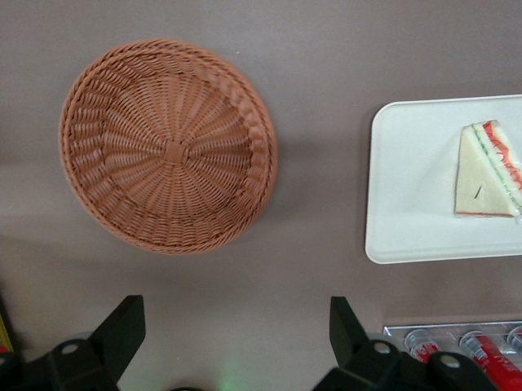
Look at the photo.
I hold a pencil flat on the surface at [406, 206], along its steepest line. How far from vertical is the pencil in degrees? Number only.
90
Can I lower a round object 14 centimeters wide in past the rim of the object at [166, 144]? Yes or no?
yes
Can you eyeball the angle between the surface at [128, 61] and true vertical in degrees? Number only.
29
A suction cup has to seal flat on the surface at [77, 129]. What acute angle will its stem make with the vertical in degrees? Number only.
58
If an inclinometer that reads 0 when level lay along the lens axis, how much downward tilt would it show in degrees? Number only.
71
